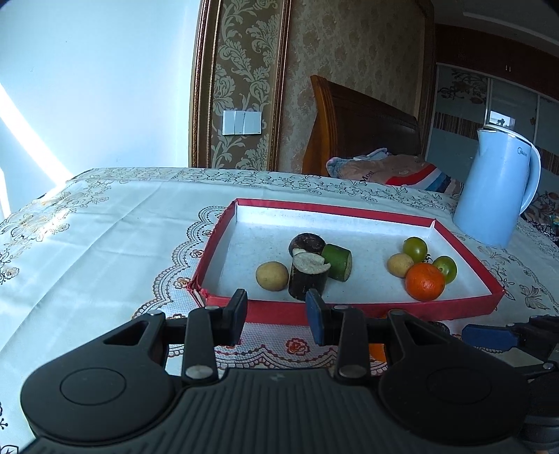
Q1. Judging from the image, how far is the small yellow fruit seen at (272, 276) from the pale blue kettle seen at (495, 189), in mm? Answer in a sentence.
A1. The estimated distance from the pale blue kettle seen at (495, 189) to the small yellow fruit seen at (272, 276) is 462 mm.

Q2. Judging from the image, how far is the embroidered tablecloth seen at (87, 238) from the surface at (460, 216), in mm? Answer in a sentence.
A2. The estimated distance from the surface at (460, 216) to the embroidered tablecloth seen at (87, 238) is 656 mm.

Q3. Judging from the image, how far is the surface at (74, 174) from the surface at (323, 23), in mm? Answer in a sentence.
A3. The estimated distance from the surface at (323, 23) to the surface at (74, 174) is 1306 mm.

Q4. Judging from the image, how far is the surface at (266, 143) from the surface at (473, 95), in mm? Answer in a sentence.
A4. The estimated distance from the surface at (473, 95) to the surface at (266, 143) is 3302 mm.

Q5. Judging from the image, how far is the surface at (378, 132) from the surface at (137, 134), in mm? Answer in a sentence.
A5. The estimated distance from the surface at (137, 134) to the surface at (378, 132) is 1468 mm.

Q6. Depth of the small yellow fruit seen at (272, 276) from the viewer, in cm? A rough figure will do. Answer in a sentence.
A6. From where the picture was taken, the small yellow fruit seen at (272, 276) is about 23 cm away.

